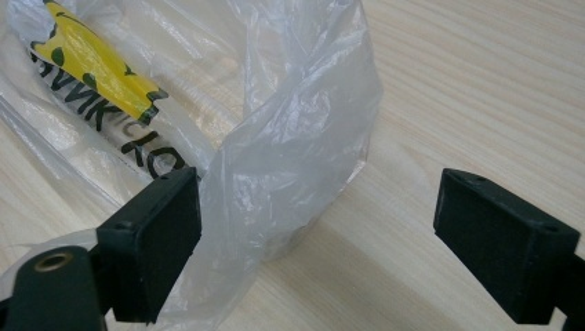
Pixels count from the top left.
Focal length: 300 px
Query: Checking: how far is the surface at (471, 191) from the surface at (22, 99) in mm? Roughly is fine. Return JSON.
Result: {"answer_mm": 308}
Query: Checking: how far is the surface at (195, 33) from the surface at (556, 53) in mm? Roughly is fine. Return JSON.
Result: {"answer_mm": 265}
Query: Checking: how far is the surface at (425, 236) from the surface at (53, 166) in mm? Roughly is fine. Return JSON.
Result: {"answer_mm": 250}
